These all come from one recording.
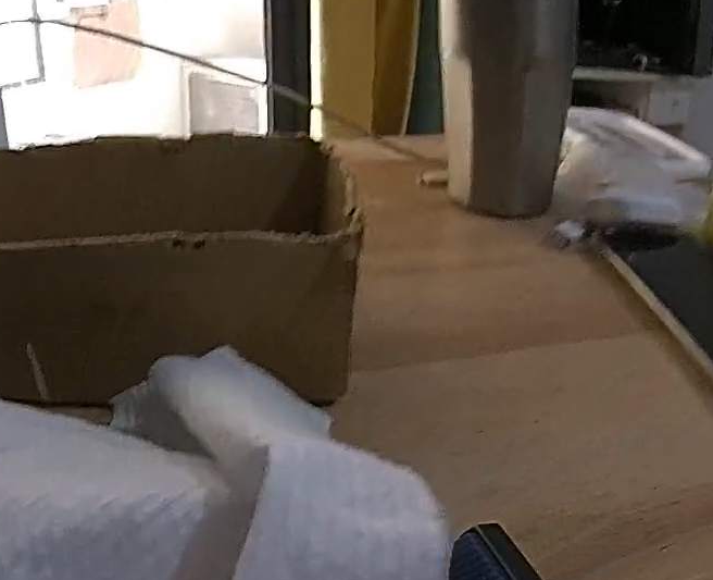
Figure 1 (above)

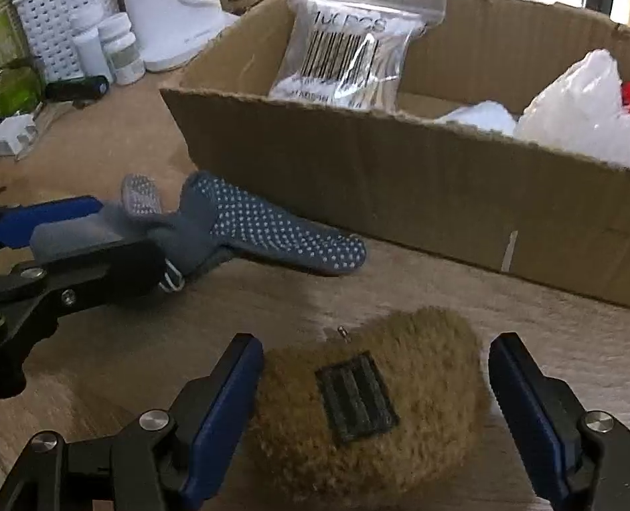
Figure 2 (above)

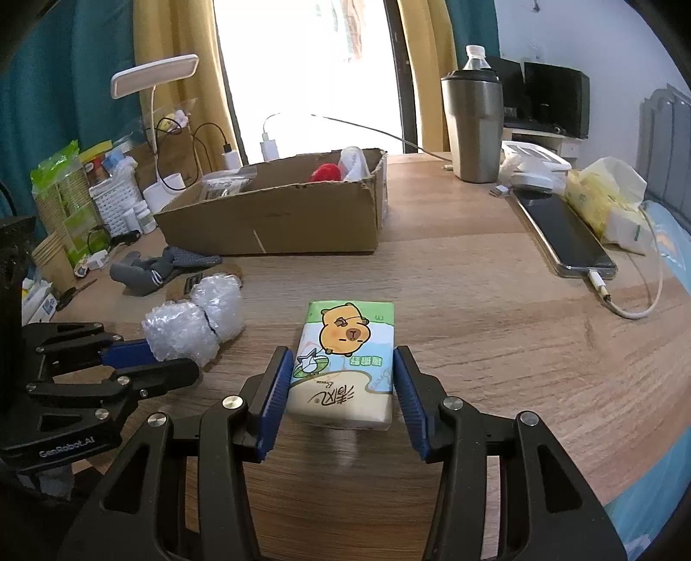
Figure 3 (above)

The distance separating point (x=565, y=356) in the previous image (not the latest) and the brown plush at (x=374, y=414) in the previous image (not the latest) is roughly 76 mm.
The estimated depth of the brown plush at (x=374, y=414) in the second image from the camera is 98 mm.
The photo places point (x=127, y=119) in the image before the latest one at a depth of 280 mm.
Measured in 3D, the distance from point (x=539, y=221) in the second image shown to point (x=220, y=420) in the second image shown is 104 mm.
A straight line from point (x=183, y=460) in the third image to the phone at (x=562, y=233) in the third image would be 323 mm long.
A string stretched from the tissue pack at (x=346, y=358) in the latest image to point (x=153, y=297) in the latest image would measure 246 mm.
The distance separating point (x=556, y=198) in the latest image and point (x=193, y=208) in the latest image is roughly 430 mm.
